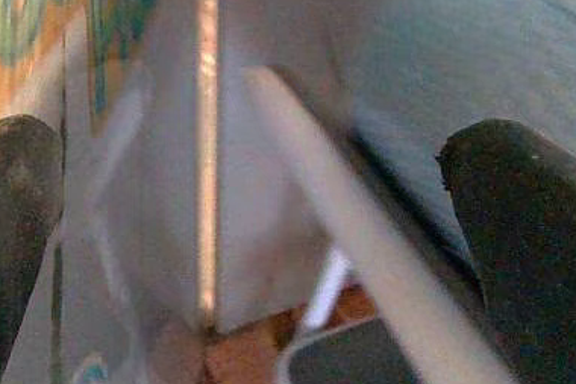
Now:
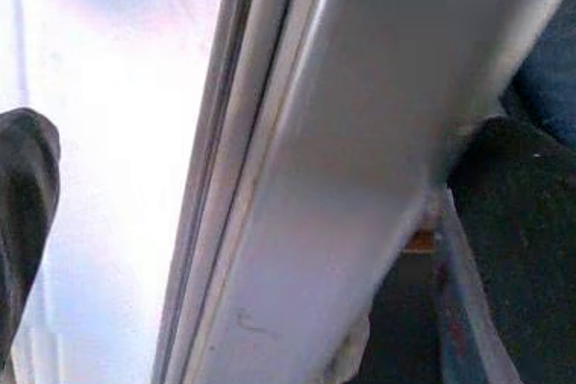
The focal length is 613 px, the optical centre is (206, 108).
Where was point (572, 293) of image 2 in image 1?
on the gripper
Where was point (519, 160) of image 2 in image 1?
on the gripper
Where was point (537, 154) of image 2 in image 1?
on the gripper
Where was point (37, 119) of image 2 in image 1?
on the gripper
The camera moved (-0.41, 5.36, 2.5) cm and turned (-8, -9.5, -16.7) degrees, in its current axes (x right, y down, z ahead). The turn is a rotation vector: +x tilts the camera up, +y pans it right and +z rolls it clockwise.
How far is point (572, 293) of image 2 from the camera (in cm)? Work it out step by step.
In image 1: it moves with the camera, so can't triangulate
Depth by eye ≈ 6.9 cm
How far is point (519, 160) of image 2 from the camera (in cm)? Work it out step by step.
In image 1: it moves with the camera, so can't triangulate
Depth by eye ≈ 7.9 cm
